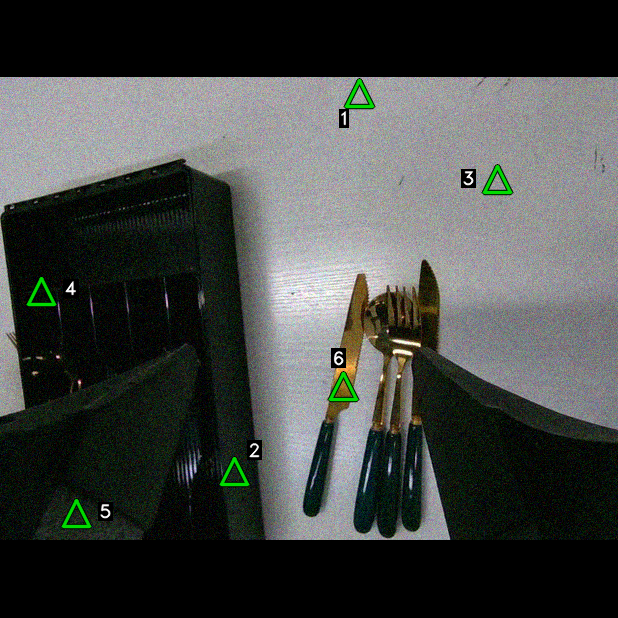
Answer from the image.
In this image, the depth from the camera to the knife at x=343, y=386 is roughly 29.1 cm.
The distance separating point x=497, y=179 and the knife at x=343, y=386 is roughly 18.0 cm.
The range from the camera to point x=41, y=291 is 34.3 cm.
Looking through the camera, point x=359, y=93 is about 27.3 cm away.
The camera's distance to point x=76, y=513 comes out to 7.8 cm.
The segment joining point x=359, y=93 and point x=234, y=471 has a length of 29.7 cm.
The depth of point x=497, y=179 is 24.6 cm.
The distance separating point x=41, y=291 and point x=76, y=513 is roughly 33.8 cm.
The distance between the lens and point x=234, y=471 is 29.0 cm.
